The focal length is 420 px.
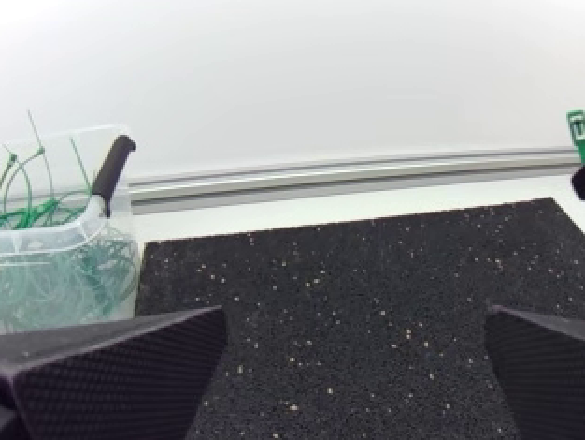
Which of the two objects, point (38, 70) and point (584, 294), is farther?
point (38, 70)

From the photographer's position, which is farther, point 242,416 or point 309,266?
point 309,266

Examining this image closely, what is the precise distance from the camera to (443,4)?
1.682 ft

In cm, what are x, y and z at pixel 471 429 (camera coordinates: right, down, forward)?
(14.8, 18.4, 31.0)

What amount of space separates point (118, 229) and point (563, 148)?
75.2 centimetres

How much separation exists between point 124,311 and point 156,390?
377 millimetres

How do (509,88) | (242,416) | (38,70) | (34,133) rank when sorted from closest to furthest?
1. (242,416)
2. (38,70)
3. (34,133)
4. (509,88)

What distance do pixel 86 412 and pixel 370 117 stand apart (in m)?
0.602

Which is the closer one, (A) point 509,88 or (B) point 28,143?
(B) point 28,143

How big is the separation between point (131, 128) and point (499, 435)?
582mm

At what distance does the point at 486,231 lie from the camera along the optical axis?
52.5 centimetres

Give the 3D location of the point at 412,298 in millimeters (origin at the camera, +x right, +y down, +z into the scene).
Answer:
(128, 86, 439)

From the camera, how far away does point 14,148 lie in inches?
16.26

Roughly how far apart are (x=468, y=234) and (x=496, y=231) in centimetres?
4.5

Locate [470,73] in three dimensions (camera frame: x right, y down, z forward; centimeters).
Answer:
(26.9, -22.6, 58.4)

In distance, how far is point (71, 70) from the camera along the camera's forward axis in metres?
0.504

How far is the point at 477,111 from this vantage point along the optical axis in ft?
2.051

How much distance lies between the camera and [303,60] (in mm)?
547

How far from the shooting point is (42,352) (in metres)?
0.053

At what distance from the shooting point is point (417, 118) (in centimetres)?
62.1

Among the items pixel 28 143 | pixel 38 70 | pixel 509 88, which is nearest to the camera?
pixel 28 143

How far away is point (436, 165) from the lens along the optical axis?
626mm

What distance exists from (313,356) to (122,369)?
13.36 inches
